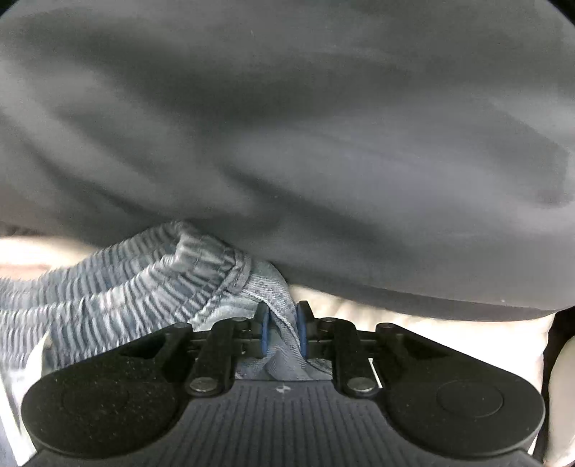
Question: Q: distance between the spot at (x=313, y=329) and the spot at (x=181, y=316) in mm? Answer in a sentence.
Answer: From the spot at (x=313, y=329) to the spot at (x=181, y=316) it is 65 mm.

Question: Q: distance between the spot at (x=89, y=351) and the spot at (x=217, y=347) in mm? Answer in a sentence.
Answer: From the spot at (x=89, y=351) to the spot at (x=217, y=347) it is 90 mm.

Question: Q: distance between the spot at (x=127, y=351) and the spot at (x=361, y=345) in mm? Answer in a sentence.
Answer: From the spot at (x=127, y=351) to the spot at (x=361, y=345) it is 72 mm.

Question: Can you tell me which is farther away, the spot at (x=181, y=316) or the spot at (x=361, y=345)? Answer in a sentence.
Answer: Given the spot at (x=181, y=316) and the spot at (x=361, y=345), the farther one from the lens is the spot at (x=181, y=316).

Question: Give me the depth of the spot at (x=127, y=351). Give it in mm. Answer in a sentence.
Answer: Looking through the camera, the spot at (x=127, y=351) is about 66 mm away.

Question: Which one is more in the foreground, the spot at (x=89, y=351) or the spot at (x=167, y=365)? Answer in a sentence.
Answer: Looking at the spot at (x=89, y=351) and the spot at (x=167, y=365), what sits nearer the lens is the spot at (x=167, y=365).

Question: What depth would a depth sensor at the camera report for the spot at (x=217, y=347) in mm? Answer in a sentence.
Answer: Relative to the camera, the spot at (x=217, y=347) sits at a depth of 74 mm.

